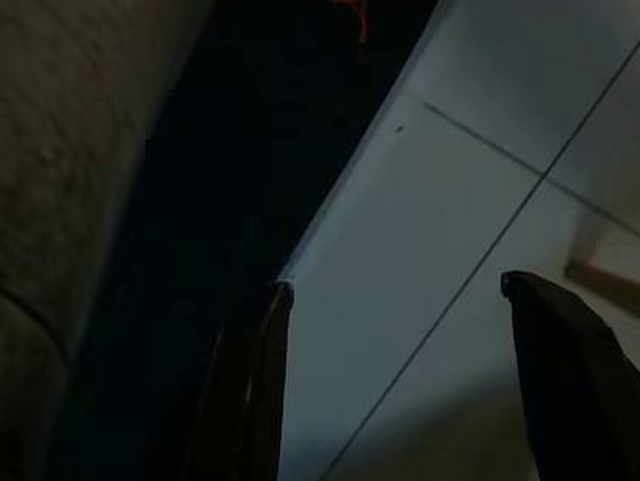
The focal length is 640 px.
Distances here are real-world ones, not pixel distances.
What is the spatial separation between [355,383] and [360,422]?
2.38 inches

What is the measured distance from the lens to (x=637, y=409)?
0.075 m

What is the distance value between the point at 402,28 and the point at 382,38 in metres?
0.022

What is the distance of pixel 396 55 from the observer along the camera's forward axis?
579 mm

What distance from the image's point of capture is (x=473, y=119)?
614 mm

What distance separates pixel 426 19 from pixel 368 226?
233 millimetres

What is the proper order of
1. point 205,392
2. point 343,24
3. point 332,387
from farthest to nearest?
point 332,387 > point 343,24 > point 205,392

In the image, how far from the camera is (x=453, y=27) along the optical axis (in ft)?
1.875

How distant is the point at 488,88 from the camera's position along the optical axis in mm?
606

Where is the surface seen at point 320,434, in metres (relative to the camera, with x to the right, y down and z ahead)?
(0.001, 0.243, 0.813)

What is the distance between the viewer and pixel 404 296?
30.20 inches

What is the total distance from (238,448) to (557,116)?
627 mm

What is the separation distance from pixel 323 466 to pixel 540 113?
51.2cm

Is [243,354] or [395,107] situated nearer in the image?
[243,354]

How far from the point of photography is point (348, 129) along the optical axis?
23.99 inches

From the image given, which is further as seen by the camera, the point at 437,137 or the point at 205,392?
the point at 437,137

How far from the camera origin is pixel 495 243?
2.315 feet

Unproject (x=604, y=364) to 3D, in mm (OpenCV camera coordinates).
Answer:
(36, 16, 81)

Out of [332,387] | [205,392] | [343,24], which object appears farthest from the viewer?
[332,387]

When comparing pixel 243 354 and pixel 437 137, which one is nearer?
pixel 243 354

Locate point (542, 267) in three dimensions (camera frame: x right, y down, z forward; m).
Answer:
(0.250, 0.030, 0.707)

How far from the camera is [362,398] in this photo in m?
0.805

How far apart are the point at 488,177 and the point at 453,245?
0.293ft
